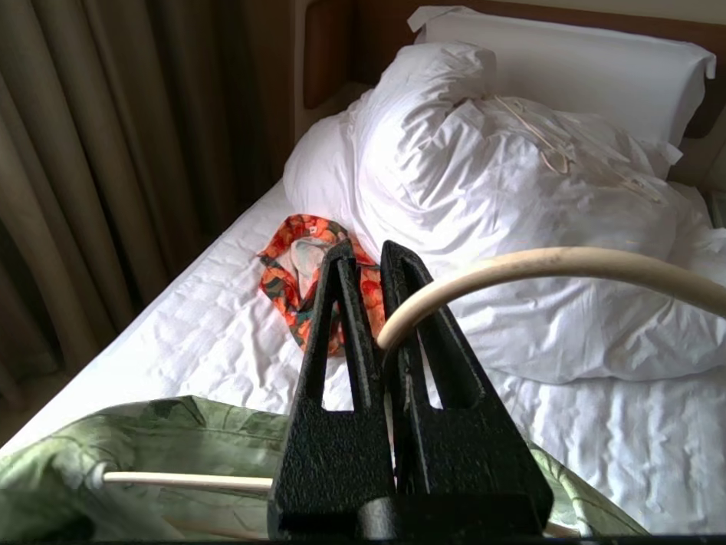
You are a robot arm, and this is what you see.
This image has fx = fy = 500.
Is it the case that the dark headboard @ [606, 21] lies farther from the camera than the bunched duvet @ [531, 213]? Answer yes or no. yes
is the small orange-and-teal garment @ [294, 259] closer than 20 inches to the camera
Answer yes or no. no
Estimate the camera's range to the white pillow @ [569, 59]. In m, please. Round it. 1.22
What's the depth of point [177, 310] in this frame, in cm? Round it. 105
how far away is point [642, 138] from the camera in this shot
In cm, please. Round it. 126
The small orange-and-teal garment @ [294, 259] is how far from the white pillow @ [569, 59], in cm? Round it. 82
